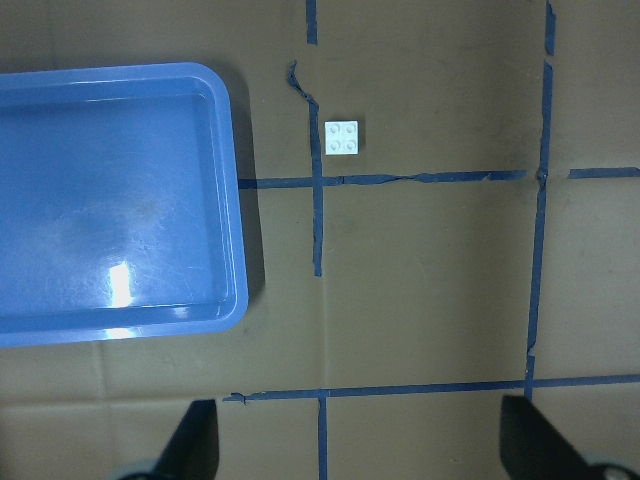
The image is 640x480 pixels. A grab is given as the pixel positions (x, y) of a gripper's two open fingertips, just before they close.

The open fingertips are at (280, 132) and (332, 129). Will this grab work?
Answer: No

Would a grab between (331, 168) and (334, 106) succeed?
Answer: Yes

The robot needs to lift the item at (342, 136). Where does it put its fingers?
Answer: [[314, 138], [366, 137]]

